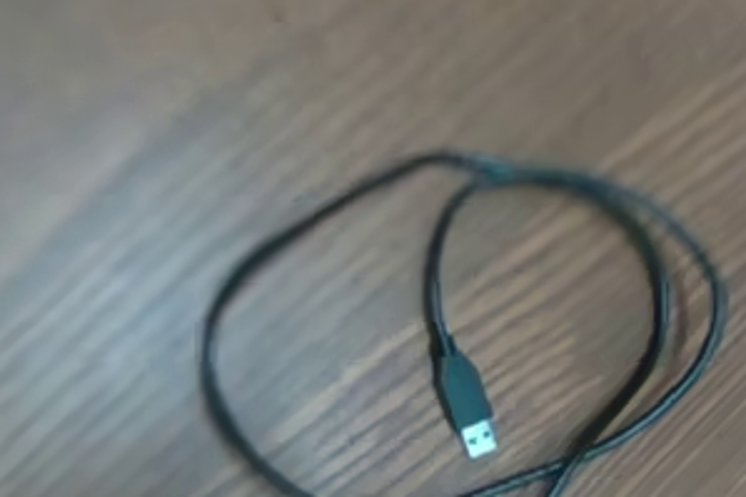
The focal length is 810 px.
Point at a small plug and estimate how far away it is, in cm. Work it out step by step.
Position in the image: (460, 390)
Edges: (445, 352), (486, 454)
Span in the image = √((486 - 445)² + (454 - 352)²) = 110 px
Physical span ≈ 4.3 cm
Depth = focal length · physical span / span in the image = 810 · 4.3 / 110 = 31.7 cm
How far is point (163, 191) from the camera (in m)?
0.312
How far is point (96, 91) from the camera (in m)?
0.313
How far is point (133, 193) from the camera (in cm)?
30.9
